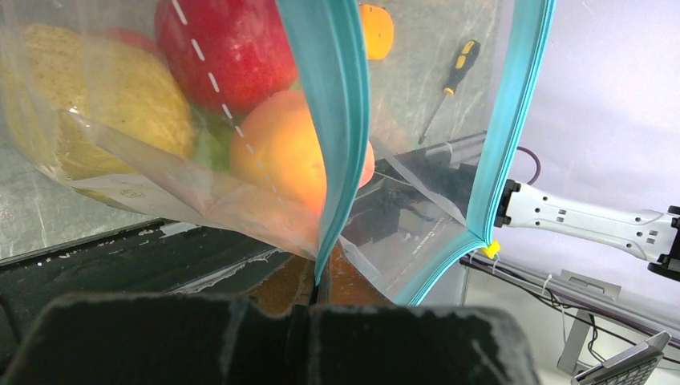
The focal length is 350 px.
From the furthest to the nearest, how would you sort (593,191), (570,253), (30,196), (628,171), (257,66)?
(570,253) → (593,191) → (628,171) → (30,196) → (257,66)

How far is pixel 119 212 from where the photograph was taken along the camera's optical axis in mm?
262

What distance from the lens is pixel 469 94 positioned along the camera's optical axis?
65.1 centimetres

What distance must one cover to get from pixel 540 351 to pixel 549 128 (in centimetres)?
50.7

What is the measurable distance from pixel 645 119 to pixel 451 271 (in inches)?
18.25

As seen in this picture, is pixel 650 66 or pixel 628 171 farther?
pixel 628 171

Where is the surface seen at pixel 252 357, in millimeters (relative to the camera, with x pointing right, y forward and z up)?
(-10, 41, -19)

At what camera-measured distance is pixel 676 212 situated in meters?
0.432

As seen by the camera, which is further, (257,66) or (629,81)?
(629,81)

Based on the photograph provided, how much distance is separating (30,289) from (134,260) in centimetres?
6.4

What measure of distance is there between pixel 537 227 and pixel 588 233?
2.30 inches

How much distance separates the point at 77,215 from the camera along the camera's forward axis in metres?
0.243

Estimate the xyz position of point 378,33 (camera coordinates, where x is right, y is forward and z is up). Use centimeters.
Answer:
(4.5, 39.3, 18.4)

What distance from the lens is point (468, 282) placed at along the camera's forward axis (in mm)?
911

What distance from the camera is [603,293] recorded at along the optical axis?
2.251 feet

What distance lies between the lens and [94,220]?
0.823 feet

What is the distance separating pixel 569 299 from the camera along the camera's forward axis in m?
0.703
